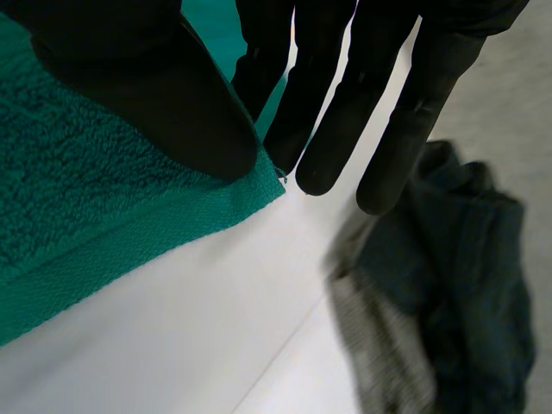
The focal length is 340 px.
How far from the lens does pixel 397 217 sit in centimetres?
27.1

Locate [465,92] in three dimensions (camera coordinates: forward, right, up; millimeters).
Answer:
(568, 324, 188)

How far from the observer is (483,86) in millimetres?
549

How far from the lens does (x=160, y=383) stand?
0.570 ft

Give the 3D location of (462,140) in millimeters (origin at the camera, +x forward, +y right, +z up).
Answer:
(598, 336, 114)

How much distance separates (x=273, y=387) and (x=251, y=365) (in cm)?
2.7

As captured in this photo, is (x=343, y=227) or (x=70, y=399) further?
(x=343, y=227)

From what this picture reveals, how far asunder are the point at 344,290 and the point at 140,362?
170 millimetres

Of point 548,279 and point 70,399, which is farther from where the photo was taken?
point 548,279

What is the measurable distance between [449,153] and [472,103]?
0.324m

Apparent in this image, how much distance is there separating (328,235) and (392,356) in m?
0.114

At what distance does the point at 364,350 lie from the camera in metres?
0.288

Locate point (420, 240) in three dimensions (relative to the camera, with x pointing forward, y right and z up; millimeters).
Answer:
(254, 111, -27)

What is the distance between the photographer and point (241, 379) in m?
0.211

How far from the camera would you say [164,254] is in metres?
0.187

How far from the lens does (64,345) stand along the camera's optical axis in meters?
0.145

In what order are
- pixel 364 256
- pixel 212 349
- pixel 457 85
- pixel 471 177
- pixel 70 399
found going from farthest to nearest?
pixel 457 85 → pixel 471 177 → pixel 364 256 → pixel 212 349 → pixel 70 399

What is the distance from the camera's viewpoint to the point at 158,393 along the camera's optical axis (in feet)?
0.564

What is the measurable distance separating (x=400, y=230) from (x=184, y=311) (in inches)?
6.66

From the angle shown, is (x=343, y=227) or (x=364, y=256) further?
(x=343, y=227)

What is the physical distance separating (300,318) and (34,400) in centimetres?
17.2

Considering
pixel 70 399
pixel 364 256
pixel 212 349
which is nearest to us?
pixel 70 399

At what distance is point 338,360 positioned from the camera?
0.943 ft
